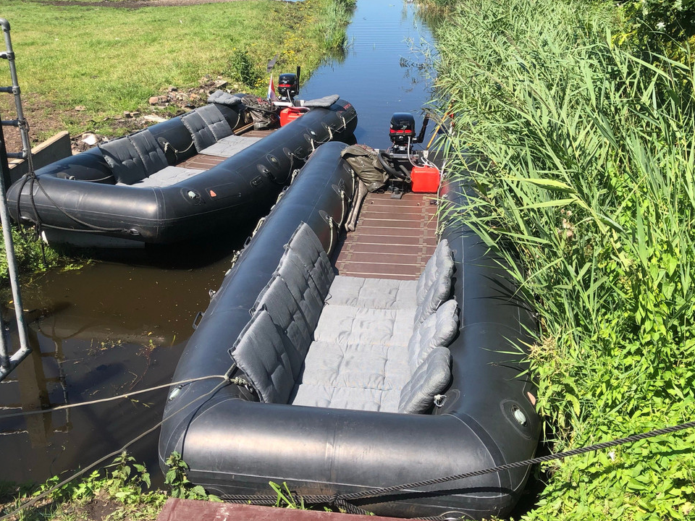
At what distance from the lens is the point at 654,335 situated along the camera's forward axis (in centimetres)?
313

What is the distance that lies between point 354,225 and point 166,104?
7.47 m

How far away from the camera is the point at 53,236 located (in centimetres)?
770

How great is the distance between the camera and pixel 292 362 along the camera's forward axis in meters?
4.77

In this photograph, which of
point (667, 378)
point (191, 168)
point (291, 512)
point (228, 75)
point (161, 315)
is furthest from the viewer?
point (228, 75)

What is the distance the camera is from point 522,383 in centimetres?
406

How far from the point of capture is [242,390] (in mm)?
4146

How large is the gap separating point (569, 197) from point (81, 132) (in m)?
9.39

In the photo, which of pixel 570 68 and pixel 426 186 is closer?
pixel 570 68

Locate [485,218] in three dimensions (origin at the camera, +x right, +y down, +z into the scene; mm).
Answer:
(899, -271, 4281)

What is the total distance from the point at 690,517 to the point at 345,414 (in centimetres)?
175

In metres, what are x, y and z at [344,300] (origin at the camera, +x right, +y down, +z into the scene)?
(-0.02, 0.35, 5.79)

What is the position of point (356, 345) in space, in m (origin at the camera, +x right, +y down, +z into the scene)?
(0.07, 0.66, 5.13)

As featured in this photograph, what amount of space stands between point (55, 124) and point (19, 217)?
463cm

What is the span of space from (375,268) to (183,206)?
2.38 m

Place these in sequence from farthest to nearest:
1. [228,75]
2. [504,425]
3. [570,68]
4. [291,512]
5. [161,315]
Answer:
[228,75], [161,315], [570,68], [504,425], [291,512]

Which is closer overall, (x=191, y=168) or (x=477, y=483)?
(x=477, y=483)

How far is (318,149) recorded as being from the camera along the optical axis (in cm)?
852

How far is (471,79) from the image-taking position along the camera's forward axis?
7.45m

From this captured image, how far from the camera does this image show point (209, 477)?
369 centimetres

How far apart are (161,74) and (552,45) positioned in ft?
37.7

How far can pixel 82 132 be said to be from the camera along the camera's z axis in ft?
36.4
